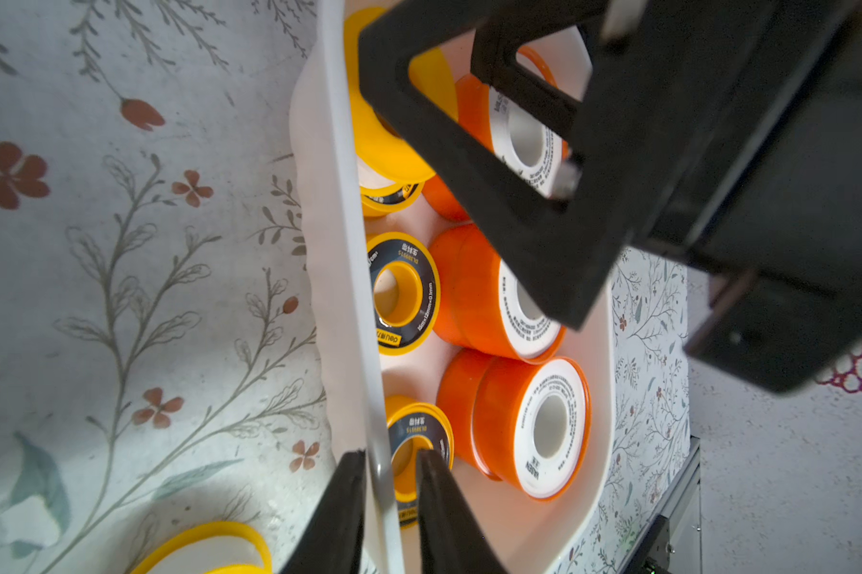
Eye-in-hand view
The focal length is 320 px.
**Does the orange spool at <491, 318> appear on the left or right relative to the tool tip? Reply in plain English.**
right

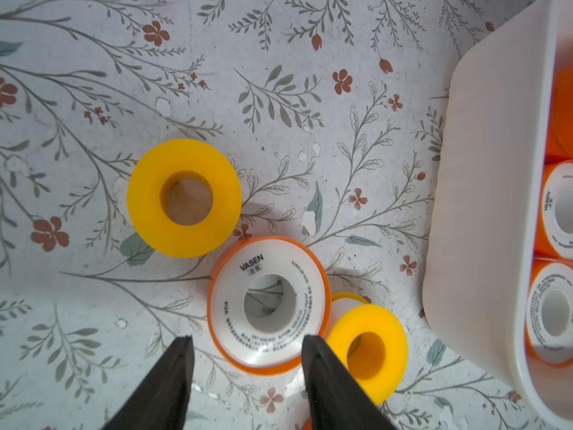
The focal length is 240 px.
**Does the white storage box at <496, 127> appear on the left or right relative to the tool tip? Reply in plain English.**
right

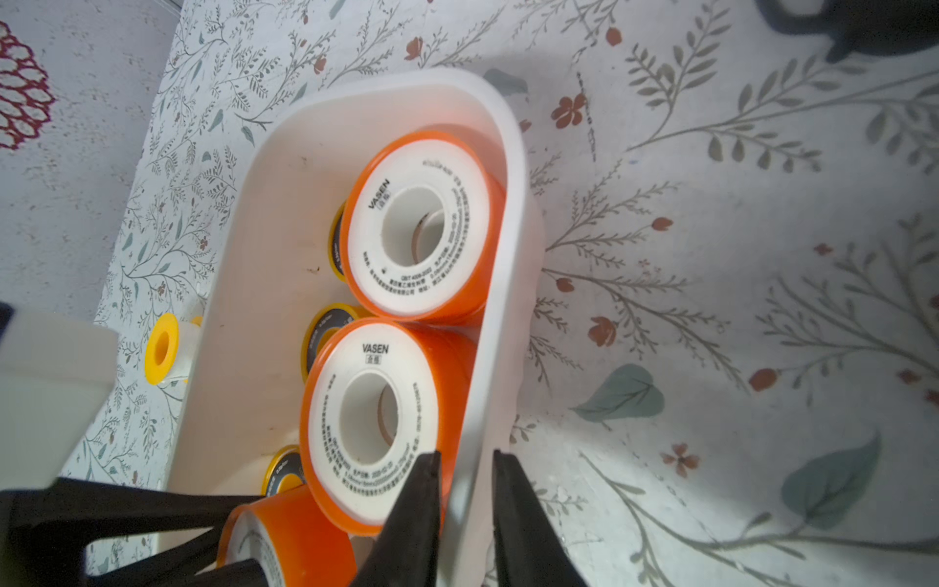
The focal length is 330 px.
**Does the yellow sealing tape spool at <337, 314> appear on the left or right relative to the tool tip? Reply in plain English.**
left

